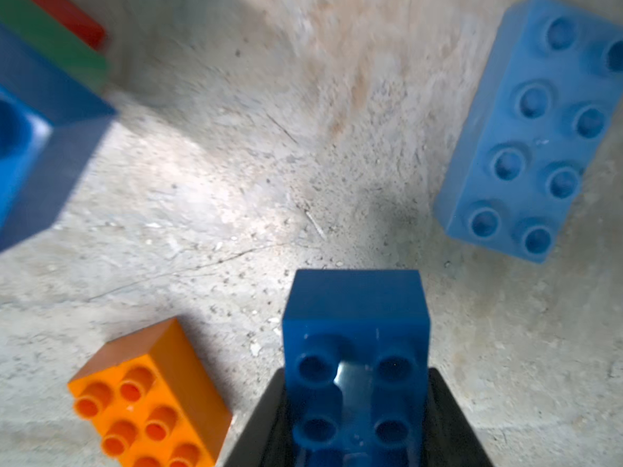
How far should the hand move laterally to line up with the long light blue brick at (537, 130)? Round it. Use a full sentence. Compared with the fingertips, the long light blue brick at (537, 130) sits off to the side by 5 cm to the right.
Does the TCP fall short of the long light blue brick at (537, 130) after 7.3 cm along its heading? No.
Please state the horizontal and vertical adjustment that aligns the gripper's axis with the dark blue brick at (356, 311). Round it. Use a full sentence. The horizontal and vertical correction to target the dark blue brick at (356, 311) is 0 cm to the right and 3 cm up.
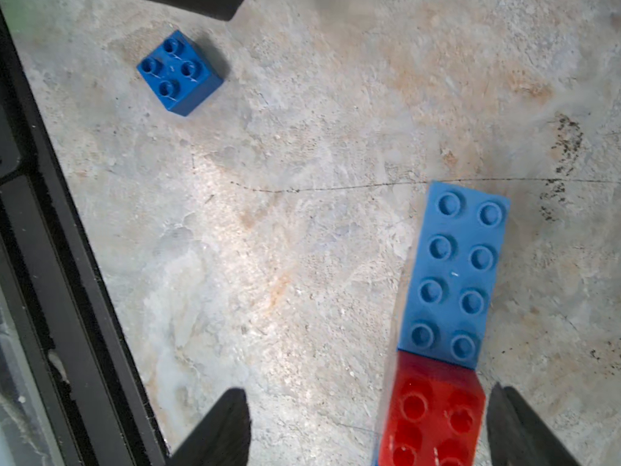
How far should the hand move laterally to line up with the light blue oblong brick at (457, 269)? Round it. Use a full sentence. Compared with the fingertips, the light blue oblong brick at (457, 269) sits off to the side by 4 cm to the right.
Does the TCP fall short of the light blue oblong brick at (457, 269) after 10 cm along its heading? No.
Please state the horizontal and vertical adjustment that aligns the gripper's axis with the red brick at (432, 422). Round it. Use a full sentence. The horizontal and vertical correction to target the red brick at (432, 422) is 3 cm to the right and 5 cm down.
